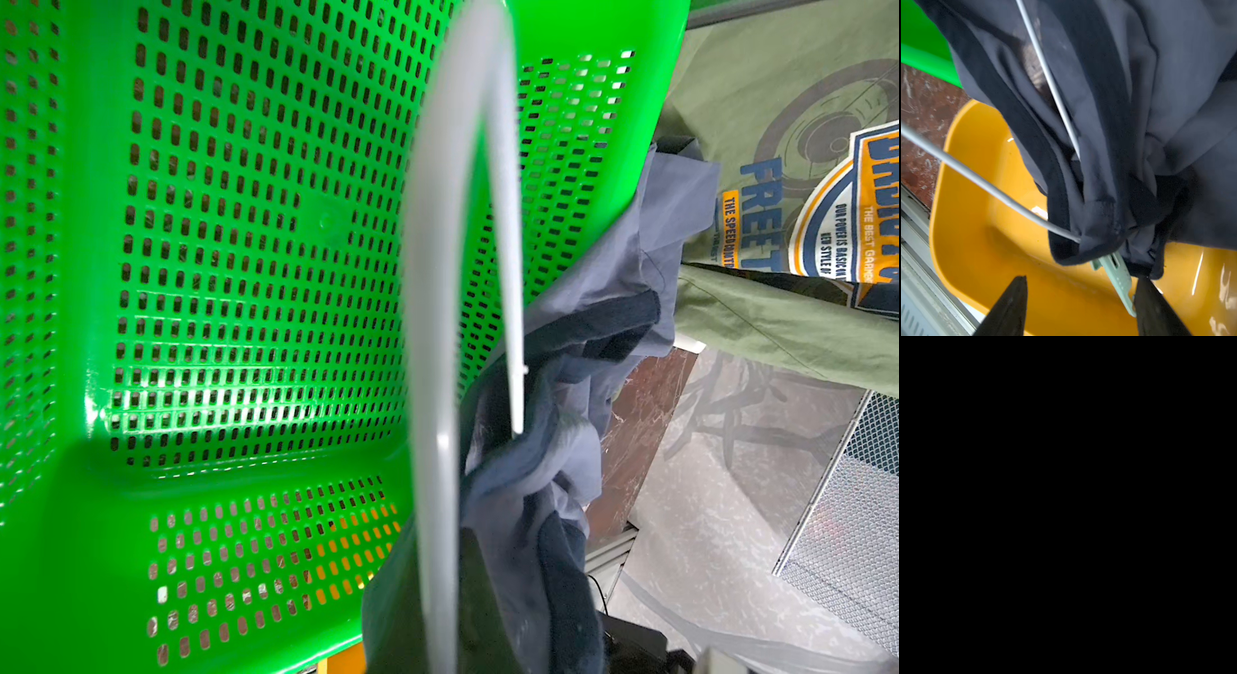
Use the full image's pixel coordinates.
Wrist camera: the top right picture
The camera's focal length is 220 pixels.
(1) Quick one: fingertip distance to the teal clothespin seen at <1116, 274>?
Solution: The distance from the fingertips to the teal clothespin seen at <1116, 274> is 6.2cm.
